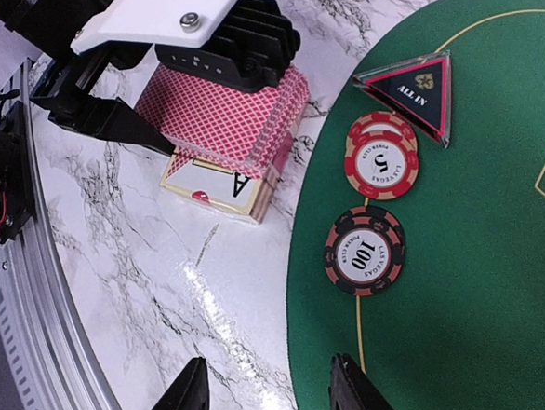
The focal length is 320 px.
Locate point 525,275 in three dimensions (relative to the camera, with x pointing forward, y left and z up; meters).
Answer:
(0.131, -0.135, -0.037)

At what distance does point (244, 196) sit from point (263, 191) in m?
0.012

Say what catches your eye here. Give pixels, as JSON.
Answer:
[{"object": "clear-edged dark triangular marker", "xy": [409, 89]}]

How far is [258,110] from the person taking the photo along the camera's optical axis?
16.4 cm

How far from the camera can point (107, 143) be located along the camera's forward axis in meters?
0.242

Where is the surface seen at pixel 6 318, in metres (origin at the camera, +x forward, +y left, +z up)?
(0.230, 0.266, -0.112)

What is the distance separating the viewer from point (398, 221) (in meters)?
0.160

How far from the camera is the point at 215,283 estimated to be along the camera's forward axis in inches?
7.10

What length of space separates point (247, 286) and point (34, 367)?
22.2cm

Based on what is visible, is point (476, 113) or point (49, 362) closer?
point (476, 113)

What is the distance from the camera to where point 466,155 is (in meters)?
0.158

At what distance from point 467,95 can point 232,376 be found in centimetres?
21.8

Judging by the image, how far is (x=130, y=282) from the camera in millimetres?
197

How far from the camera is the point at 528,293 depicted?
0.419ft

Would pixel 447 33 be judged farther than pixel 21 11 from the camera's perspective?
Yes

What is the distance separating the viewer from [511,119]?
15.5 centimetres

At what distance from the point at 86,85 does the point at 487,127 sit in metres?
0.217

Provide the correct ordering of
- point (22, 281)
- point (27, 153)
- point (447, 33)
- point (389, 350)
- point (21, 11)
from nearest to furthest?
point (21, 11), point (389, 350), point (447, 33), point (22, 281), point (27, 153)
